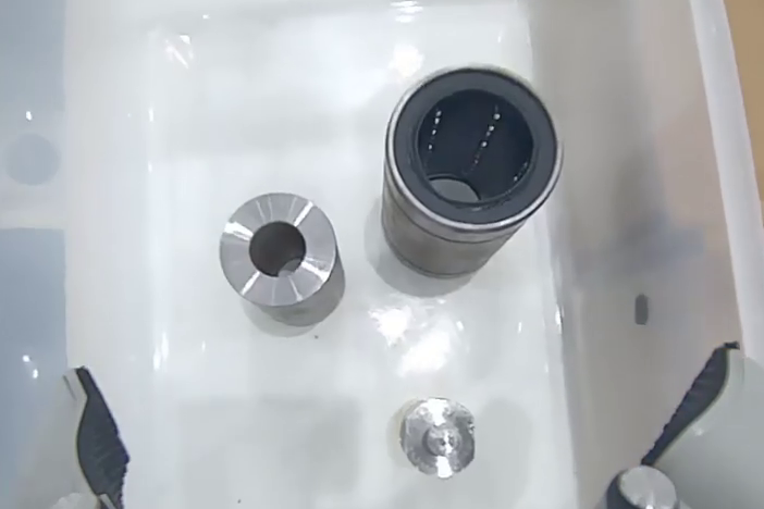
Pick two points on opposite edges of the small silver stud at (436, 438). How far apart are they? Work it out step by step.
True size ≈ 2.6 cm
Edges: (436, 397), (436, 476)
Size in the image = 476 - 397 = 79 px
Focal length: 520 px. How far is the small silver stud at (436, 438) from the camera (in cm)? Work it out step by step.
Depth = focal length × true size / size in the image = 520 × 2.6 / 79 = 17.1 cm
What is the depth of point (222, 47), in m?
0.23
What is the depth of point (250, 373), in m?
0.21
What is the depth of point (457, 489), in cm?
20.9
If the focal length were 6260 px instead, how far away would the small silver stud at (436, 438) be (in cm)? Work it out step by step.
Depth = focal length × true size / size in the image = 6260 × 2.6 / 79 = 206.0 cm
